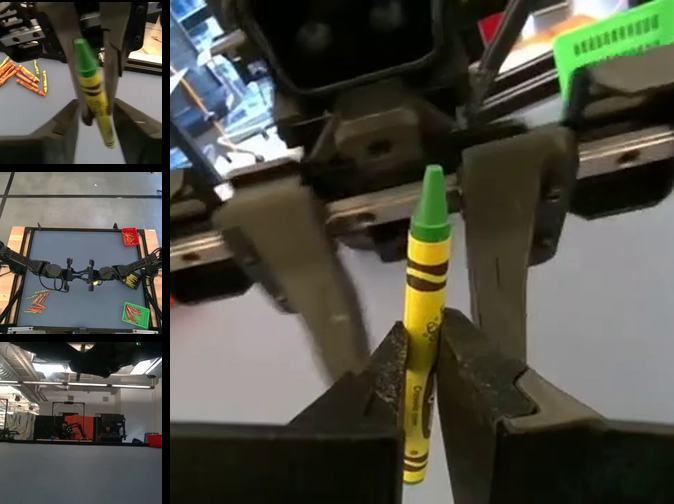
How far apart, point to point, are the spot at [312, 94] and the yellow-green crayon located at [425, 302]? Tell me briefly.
Roughly 0.077 metres in a straight line.

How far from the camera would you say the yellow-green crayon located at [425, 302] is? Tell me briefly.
Around 0.092 metres.

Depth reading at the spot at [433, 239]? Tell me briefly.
Roughly 0.088 metres.

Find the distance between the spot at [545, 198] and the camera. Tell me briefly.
Close to 0.128 metres.

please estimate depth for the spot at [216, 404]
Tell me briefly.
I'd estimate 0.392 metres.

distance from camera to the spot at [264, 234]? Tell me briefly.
About 0.125 metres.

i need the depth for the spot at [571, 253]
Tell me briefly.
Close to 0.377 metres.

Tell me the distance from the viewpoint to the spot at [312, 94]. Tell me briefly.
It's 0.132 metres away.

